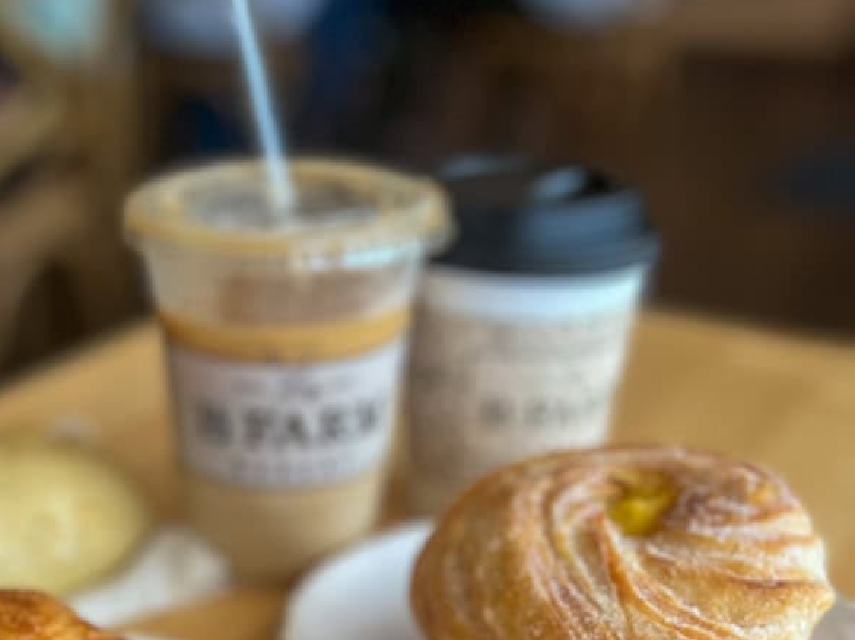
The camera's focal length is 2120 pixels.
How far away does the hot coffee cup @ (x=523, y=321) sit from the point where this was shot? Roughly is fine. 668 mm.
Of the clear plastic cup lid @ (x=304, y=232) and the iced coffee cup @ (x=286, y=344), name the bigger one. The iced coffee cup.
Could you tell me how long the hot coffee cup @ (x=523, y=321) is in the real world? Roughly is fine. 120 mm.
How far is the iced coffee cup @ (x=286, y=344) from me, looking through this camera? Roughly is fine. 641 mm.
Give me the depth of the clear plastic cup lid @ (x=304, y=232). Roughly is fine. 635 mm.
